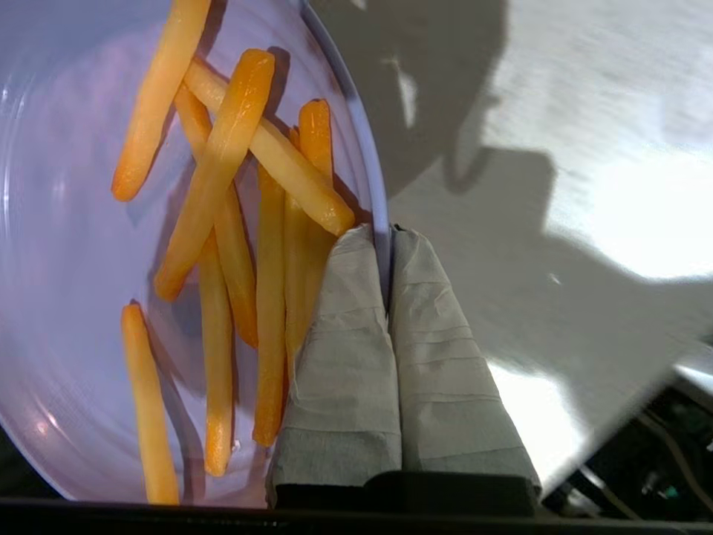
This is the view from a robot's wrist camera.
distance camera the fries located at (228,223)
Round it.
Relative to the camera, the fries located at (228,223) sits at a depth of 15 cm.
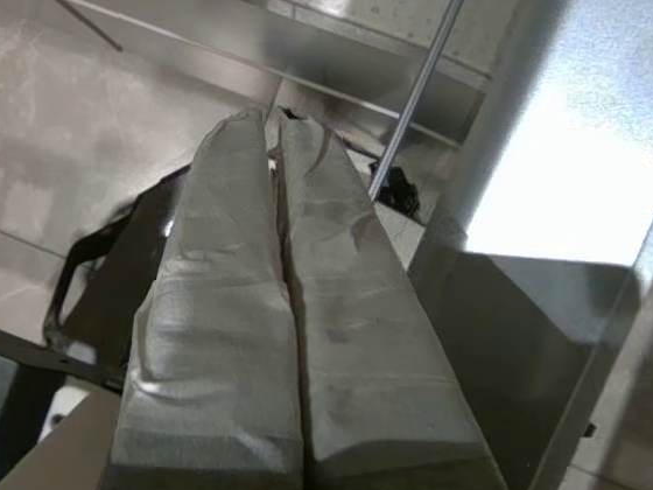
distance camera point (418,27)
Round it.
Relative to the camera, point (418,27) sits at a depth of 39 cm.
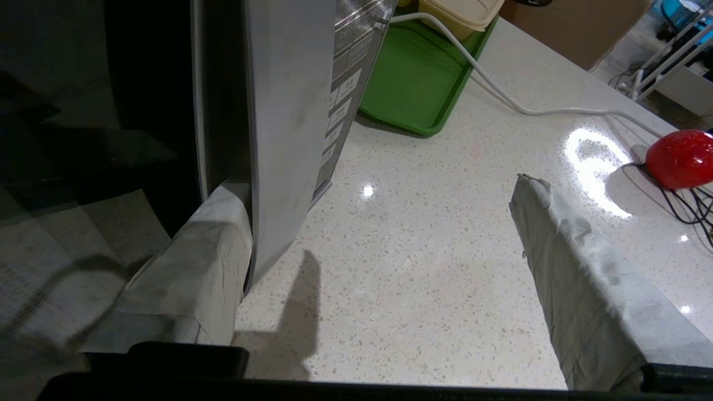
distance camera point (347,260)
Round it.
Relative to the camera, point (347,260) sits at a depth of 28 cm.
